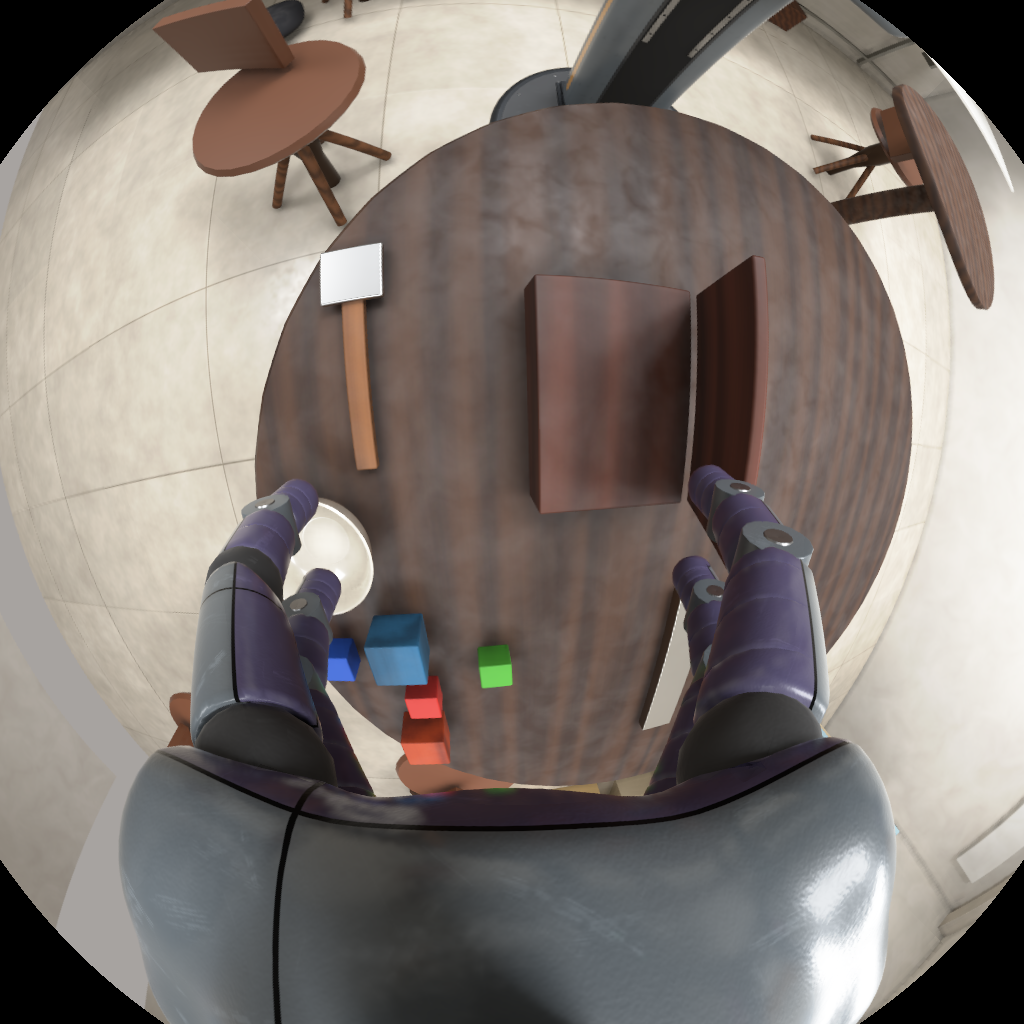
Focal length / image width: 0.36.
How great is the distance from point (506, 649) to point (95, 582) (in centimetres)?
222.4

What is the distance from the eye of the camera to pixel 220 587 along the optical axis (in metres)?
0.062

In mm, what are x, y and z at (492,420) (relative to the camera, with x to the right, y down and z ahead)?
(-15, -72, 287)

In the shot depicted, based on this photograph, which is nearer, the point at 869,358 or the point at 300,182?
the point at 869,358

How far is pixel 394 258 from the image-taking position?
0.229 metres

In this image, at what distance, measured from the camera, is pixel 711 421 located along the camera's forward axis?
0.213 meters

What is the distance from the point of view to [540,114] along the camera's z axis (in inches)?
7.37

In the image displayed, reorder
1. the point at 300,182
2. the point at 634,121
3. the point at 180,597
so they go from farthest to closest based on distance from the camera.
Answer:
the point at 180,597, the point at 300,182, the point at 634,121

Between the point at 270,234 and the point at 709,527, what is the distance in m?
1.308

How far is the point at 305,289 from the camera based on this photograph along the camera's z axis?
22.6 centimetres

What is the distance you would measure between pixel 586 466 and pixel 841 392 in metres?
0.372

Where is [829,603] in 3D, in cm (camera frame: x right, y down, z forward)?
(52.6, 15.2, 44.7)

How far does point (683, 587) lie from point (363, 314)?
271 millimetres

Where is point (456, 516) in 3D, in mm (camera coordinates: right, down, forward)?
(-47, 4, 312)

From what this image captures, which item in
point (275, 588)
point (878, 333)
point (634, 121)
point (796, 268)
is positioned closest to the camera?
point (275, 588)

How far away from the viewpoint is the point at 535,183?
21.7cm

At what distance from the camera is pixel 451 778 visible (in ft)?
3.144

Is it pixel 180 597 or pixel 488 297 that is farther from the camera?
pixel 180 597

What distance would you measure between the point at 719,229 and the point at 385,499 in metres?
0.397

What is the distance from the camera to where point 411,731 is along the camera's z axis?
36.4cm

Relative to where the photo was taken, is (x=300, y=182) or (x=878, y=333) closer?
(x=878, y=333)

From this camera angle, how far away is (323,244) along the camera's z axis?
2.565 feet

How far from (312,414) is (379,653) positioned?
0.686 feet
